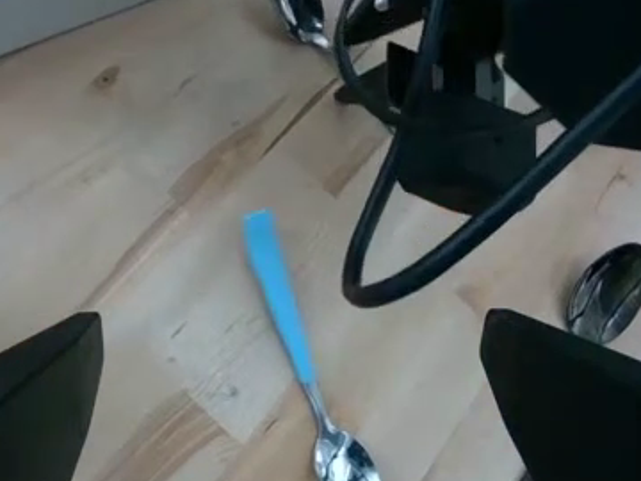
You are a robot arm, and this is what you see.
does the camera sit more than 10 centimeters from the spot at (513, 248)
yes

The spot at (474, 177) — depth? Measure in centimeters. Roughly is fine.
Close to 23 centimeters.

If I'm looking through this camera, how far away is the spot at (328, 163)? Measure in centimeters. Roughly is fine.
Close to 32 centimeters.

